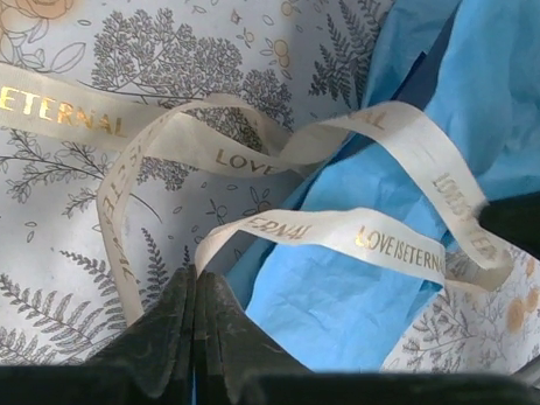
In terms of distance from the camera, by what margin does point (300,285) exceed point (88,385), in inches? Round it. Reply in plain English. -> Depth difference is 8 inches.
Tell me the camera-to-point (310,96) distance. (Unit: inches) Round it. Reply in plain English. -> Estimated at 13 inches.
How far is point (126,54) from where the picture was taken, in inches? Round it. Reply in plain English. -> About 9 inches from the camera.
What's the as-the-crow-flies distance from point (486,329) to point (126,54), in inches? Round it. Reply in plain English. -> Straight line: 17 inches.
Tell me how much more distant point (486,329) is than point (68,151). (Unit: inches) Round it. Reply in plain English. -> My estimate is 11 inches.
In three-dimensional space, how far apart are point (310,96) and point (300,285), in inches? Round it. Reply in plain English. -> 5 inches or so.
